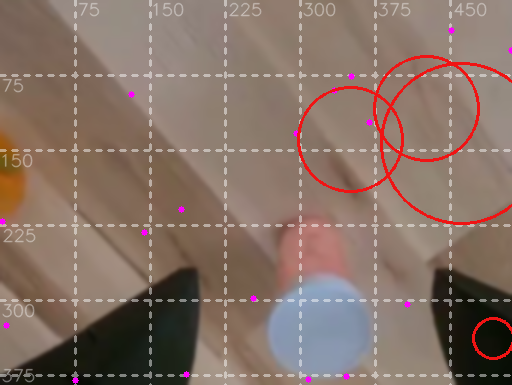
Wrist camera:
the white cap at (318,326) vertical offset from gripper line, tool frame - Down by 0.011 m
